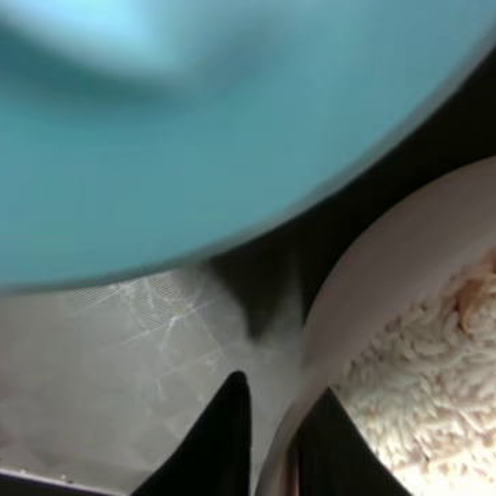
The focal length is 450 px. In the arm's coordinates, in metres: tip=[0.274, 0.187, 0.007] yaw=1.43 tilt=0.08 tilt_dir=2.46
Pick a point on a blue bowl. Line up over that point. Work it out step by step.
Blue bowl: pixel (32, 174)
Where the gripper would land: (265, 363)
Gap right in the image ~ -0.035 m
Gap up in the image ~ 0.053 m
Image right, in the arm's axes = (cos(yaw), sin(yaw)) = (cos(1.43), sin(1.43)) = (0.140, 0.990)
Image up, in the arm's axes = (-sin(yaw), cos(yaw)) = (-0.990, 0.140)
Move = gap right * image right + gap up * image up = -0.035 * (0.140, 0.990) + 0.053 * (-0.990, 0.140) = (-0.057, -0.027) m
New position = tip + move = (0.274, 0.187) + (-0.057, -0.027) = (0.217, 0.160) m
Distance to move = sqrt((-0.057)**2 + (-0.027)**2) = 0.063 m
Already lined up (within 0.02 m)? 0.063 >= 0.02, so no
